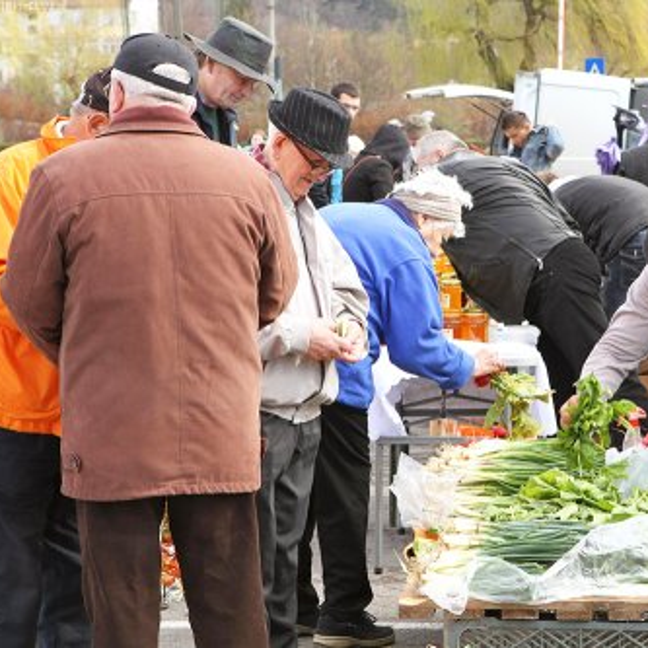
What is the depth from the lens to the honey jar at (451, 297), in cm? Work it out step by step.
Edges: (451, 278), (451, 311)
Physical size across the view ≈ 17.0 cm
Size in pixels = 311 - 278 = 33 px
Focal length ≈ 1860 px
Depth = focal length × physical size / size in pixels = 1860 × 17.0 / 33 = 958.2 cm
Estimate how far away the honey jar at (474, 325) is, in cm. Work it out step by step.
Edges: (455, 334), (487, 334)
Physical size across the view ≈ 15.8 cm
Size in pixels = 487 - 455 = 32 px
Depth = focal length × physical size / size in pixels = 1860 × 15.8 / 32 = 918.4 cm
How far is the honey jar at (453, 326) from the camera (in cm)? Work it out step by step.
Edges: (452, 311), (452, 338)
Physical size across the view ≈ 13.3 cm
Size in pixels = 338 - 311 = 27 px
Depth = focal length × physical size / size in pixels = 1860 × 13.3 / 27 = 916.2 cm
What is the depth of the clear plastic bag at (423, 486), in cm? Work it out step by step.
Edges: (404, 453), (405, 528)
Physical size across the view ≈ 24.2 cm
Size in pixels = √((405 - 404)² + (528 - 453)²) = 75 px
Depth = focal length × physical size / size in pixels = 1860 × 24.2 / 75 = 600.2 cm
